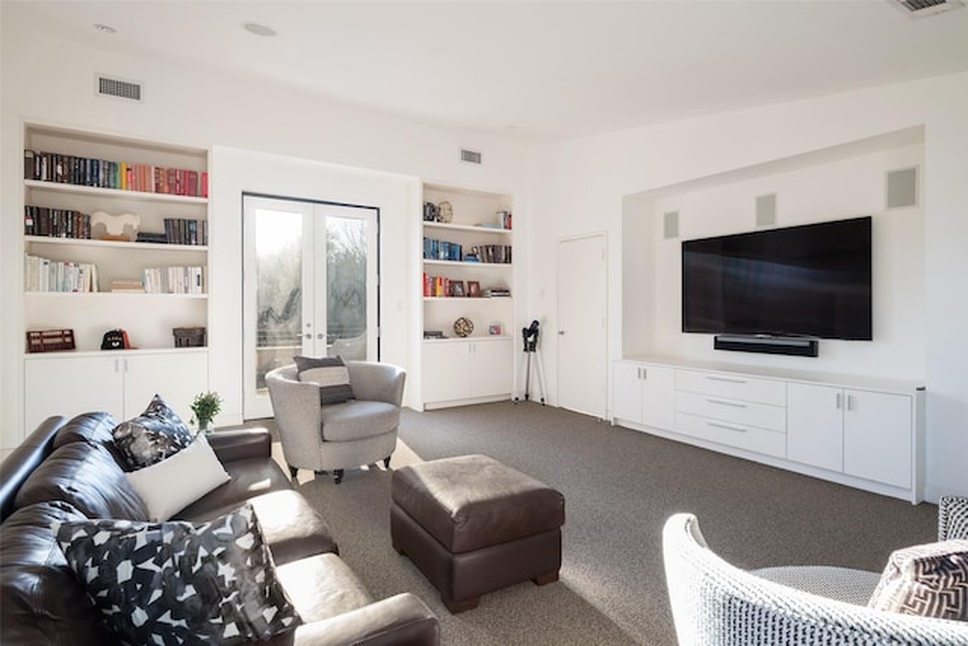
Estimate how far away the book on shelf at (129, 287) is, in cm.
441.8
